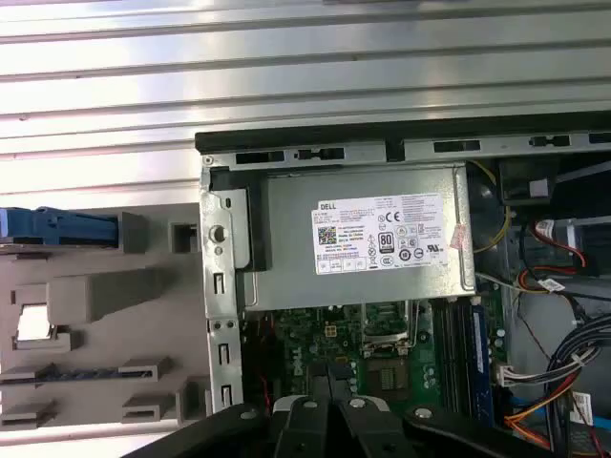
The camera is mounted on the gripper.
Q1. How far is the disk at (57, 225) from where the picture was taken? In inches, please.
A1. The depth at the disk at (57, 225) is 9.8 inches.

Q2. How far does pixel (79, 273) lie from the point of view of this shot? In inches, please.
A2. The distance from the camera to pixel (79, 273) comes out to 14.3 inches.

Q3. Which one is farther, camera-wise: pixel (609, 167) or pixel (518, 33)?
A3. Between pixel (609, 167) and pixel (518, 33), the more distant from the lens is pixel (518, 33).

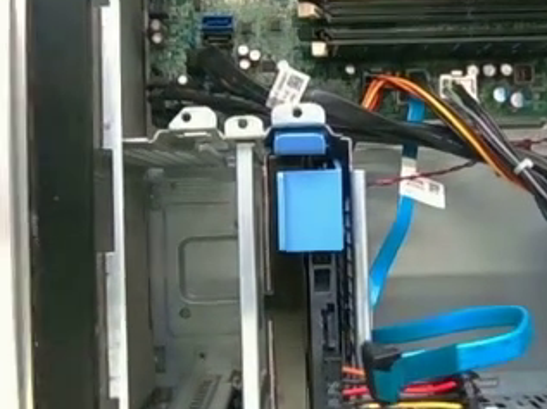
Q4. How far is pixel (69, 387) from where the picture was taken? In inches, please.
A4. The depth at pixel (69, 387) is 8.2 inches.

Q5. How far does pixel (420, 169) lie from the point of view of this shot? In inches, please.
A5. The distance from the camera to pixel (420, 169) comes out to 12.5 inches.

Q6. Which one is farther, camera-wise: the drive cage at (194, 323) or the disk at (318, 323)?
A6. Between the drive cage at (194, 323) and the disk at (318, 323), the more distant from the lens is the drive cage.

